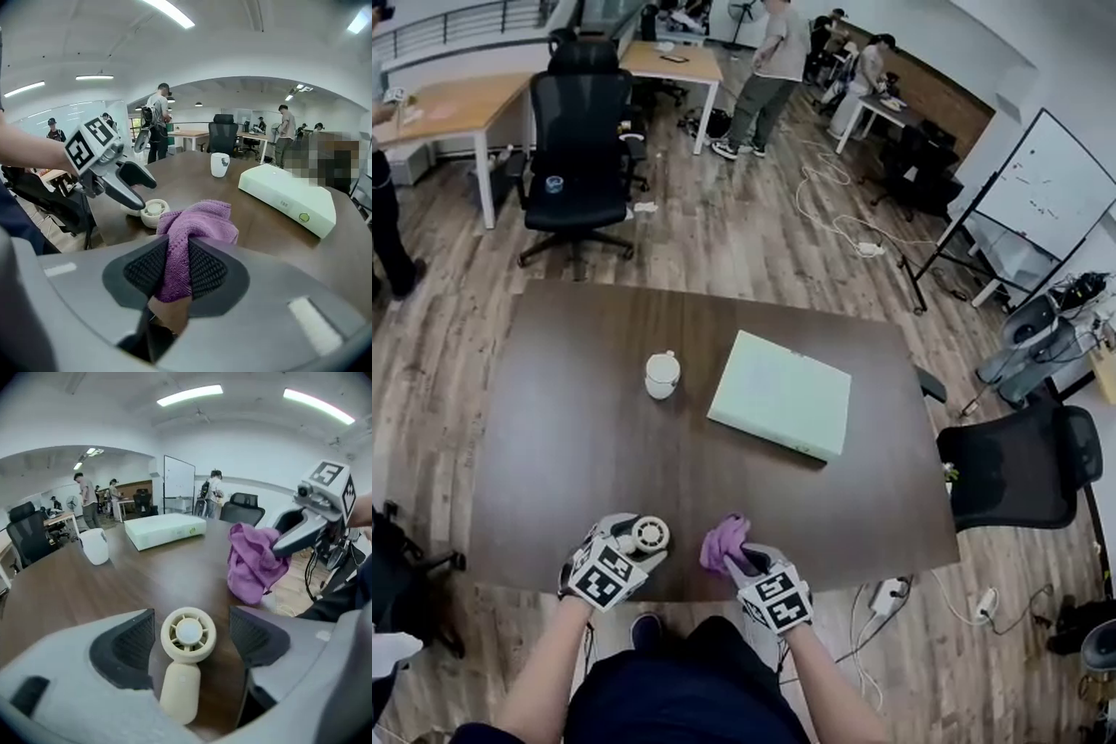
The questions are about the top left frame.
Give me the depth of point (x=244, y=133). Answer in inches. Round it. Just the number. 103
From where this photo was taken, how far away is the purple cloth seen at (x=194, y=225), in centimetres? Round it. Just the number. 10
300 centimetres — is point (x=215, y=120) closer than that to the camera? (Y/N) Y
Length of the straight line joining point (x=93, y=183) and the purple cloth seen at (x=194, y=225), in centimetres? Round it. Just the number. 20
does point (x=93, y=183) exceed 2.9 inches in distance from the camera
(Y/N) Y
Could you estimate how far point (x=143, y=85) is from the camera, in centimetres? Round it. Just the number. 303
